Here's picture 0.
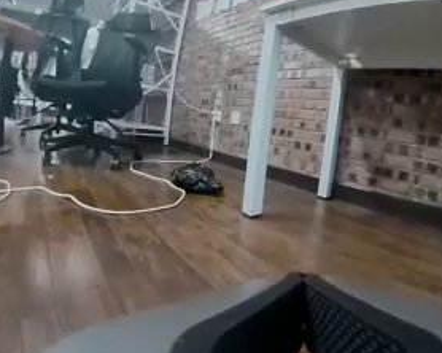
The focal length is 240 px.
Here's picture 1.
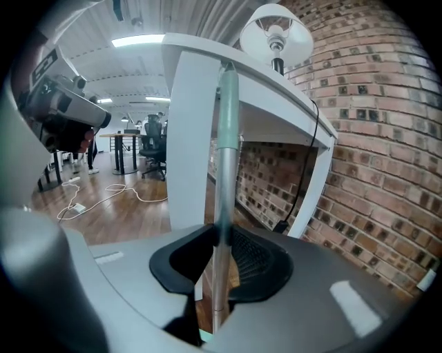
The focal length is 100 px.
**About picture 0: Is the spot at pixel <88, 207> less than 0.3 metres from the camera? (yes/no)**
no

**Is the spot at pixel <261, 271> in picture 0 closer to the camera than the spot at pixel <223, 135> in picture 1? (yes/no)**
no

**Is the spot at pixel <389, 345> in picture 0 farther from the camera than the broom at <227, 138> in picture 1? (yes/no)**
no

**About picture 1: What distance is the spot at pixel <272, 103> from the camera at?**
about 0.139 metres

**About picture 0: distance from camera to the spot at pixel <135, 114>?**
about 3.292 metres

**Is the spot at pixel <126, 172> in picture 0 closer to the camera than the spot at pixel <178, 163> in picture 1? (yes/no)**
no

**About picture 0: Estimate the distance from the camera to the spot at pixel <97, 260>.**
about 0.545 metres

